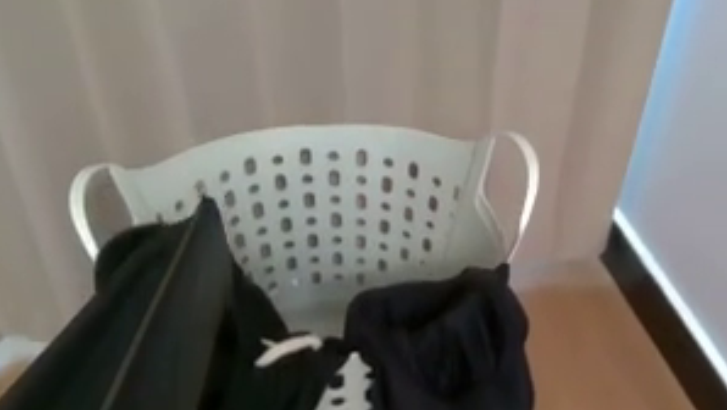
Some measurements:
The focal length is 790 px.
Looking through the camera, the spot at <159, 174> is about 92.6 cm away.
Taking depth into account, the spot at <442, 120> and the spot at <337, 154> are 14.0 cm apart.
The spot at <586, 374> has a depth from the camera of 111.4 cm.
The distance from the camera to the spot at <337, 154> is 102.9 cm.
The range from the camera to the spot at <442, 120> is 102.3 cm.
From where the picture was taken, the spot at <579, 403> is about 107.5 cm away.
